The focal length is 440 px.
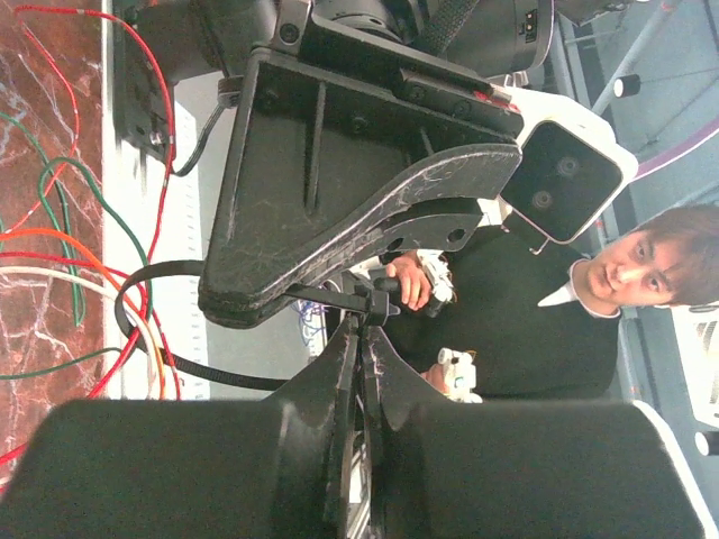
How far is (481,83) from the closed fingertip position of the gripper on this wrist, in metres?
0.100

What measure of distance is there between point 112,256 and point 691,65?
3.840 meters

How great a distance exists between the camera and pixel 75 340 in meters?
0.286

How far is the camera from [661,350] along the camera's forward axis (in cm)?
370.2

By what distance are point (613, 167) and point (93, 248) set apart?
1.068 feet

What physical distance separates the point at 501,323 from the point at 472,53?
0.711 meters

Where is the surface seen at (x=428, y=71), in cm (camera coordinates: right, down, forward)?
(2.4, -7.1, 15.5)

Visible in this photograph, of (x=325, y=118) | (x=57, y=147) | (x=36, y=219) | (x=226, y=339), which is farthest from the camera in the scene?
(x=226, y=339)

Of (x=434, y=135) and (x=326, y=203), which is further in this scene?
(x=434, y=135)

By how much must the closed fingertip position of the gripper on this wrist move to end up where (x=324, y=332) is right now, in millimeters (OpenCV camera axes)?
(-63, 98, 676)

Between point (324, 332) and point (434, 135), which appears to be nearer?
point (434, 135)

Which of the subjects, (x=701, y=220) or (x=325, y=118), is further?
(x=701, y=220)

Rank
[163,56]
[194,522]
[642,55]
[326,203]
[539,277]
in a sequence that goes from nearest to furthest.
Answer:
1. [194,522]
2. [326,203]
3. [163,56]
4. [539,277]
5. [642,55]

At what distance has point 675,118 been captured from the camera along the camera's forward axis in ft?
10.295

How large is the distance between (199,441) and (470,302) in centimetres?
88.3

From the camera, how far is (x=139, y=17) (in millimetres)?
366

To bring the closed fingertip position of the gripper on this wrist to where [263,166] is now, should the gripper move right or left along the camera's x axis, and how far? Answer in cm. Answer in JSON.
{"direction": "left", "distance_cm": 2.1}

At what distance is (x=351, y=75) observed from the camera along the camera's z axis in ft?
0.495

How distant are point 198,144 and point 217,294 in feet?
1.140

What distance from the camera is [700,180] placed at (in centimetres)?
306.1

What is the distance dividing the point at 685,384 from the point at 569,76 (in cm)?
282.0

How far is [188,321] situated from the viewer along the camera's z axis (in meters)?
0.409

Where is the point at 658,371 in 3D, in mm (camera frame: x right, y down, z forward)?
(2555, 859, 3729)

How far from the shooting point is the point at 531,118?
7.00 inches

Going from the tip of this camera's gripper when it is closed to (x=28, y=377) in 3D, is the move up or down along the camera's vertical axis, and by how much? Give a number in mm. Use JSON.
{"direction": "down", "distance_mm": 44}

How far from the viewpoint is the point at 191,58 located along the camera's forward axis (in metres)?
0.374

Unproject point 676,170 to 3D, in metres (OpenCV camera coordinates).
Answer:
(2.358, -0.753, 3.244)
